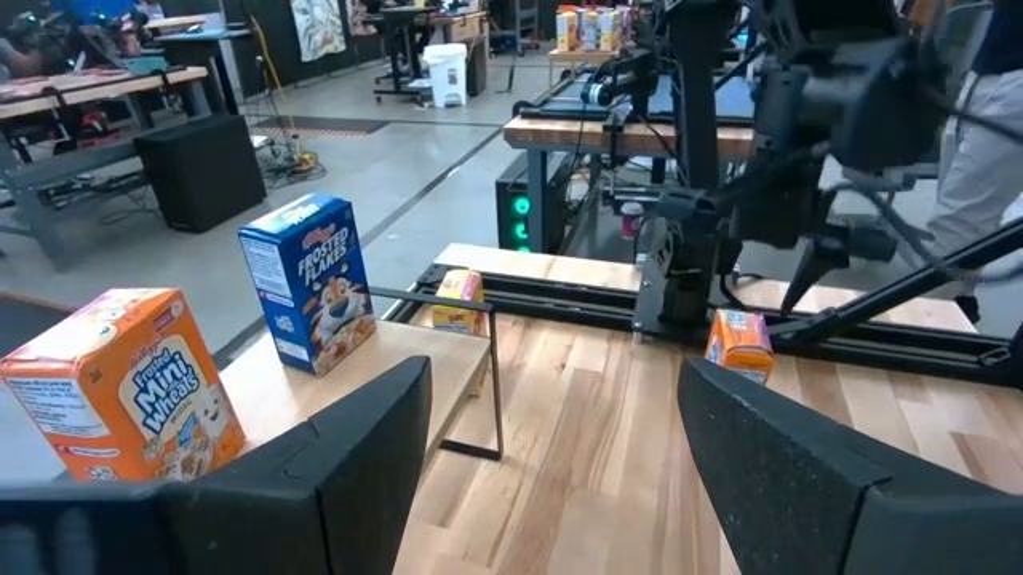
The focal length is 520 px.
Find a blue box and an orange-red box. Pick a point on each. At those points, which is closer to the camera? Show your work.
Blue box: pixel (312, 280), depth ≈ 37.3 cm
Orange-red box: pixel (122, 384), depth ≈ 25.3 cm
Comparison: 25.3 < 37.3
Closer: orange-red box
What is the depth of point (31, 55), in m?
2.852
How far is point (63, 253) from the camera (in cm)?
283.3
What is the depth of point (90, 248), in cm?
293.5
